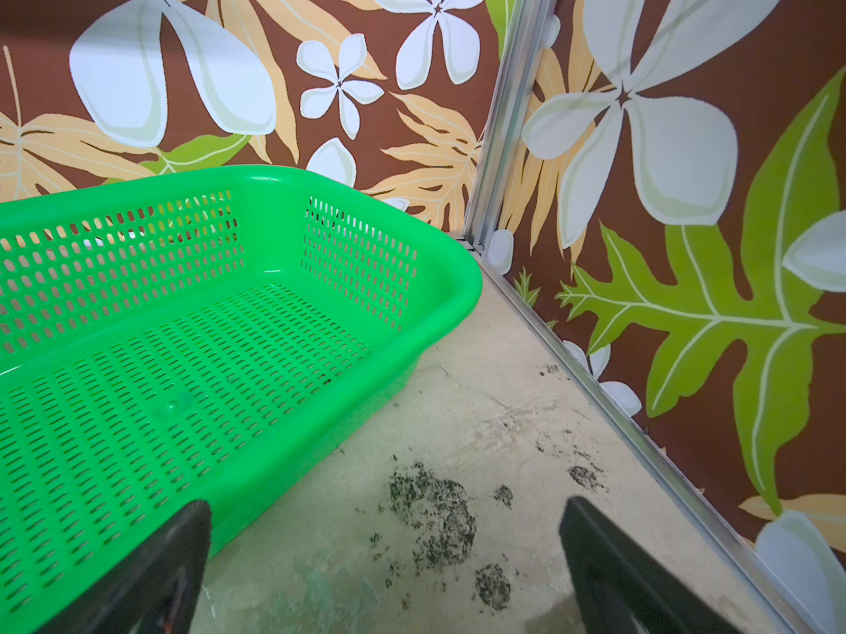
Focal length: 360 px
**Question:** How far is it from the fingertips to the green basket @ [140, 344]?
A. 268 mm
B. 133 mm
C. 189 mm
**Answer:** A.

